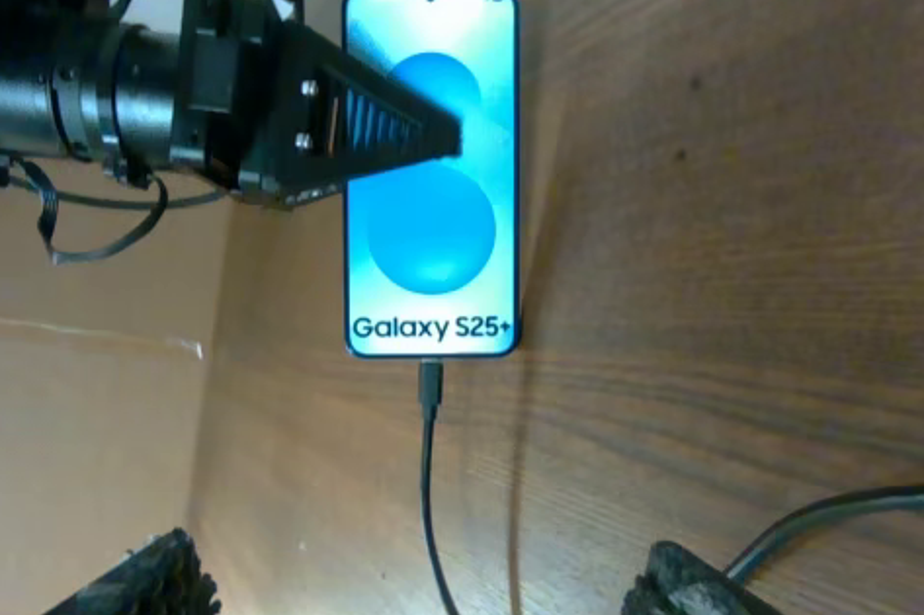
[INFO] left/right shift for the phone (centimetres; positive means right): 0.2
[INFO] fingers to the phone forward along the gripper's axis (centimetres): 19.7
